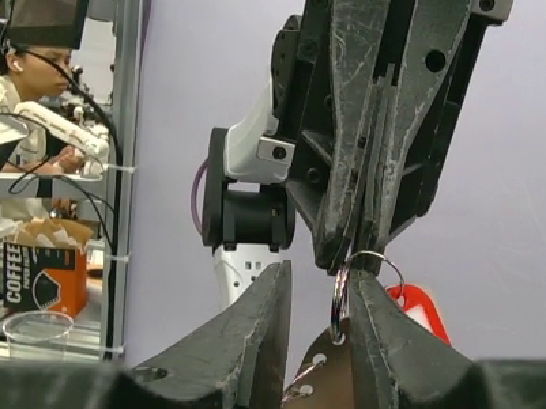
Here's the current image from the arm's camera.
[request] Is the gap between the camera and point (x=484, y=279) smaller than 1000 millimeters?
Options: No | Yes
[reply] Yes
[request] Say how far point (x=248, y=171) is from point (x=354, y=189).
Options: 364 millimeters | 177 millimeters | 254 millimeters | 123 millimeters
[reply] 364 millimeters
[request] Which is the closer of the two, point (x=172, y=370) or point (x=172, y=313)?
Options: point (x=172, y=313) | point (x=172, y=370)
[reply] point (x=172, y=370)
